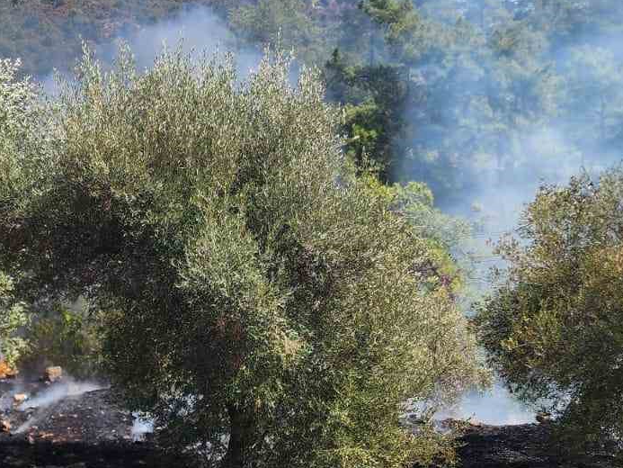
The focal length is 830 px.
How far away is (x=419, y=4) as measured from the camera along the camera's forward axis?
2988 inches

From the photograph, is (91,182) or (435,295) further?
(435,295)

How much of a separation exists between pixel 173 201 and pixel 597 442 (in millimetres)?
7441

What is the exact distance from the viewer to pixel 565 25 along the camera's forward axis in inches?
2605

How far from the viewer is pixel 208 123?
10.5 metres

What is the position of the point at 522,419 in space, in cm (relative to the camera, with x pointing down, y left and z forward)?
(450, -499, 2071)

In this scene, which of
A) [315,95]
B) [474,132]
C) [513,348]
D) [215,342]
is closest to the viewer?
[215,342]

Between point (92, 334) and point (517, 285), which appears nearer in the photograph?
point (92, 334)

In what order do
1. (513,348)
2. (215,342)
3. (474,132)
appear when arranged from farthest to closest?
(474,132) > (513,348) > (215,342)

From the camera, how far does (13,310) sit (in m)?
11.3

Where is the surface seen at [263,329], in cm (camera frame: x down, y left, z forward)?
(109, 55, 944)

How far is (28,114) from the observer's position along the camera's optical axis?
1166 cm

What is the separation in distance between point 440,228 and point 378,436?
22.4 meters

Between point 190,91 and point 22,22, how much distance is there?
2869 inches

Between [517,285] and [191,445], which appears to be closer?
[191,445]

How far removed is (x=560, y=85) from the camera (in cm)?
5536

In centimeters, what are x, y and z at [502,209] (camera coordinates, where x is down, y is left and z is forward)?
(-112, -985, 4725)

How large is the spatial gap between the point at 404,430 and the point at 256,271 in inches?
133

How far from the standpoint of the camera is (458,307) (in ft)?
48.6

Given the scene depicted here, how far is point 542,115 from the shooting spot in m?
53.8

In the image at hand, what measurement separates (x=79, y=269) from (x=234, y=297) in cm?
236

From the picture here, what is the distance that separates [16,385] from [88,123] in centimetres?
925

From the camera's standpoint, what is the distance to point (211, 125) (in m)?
10.5
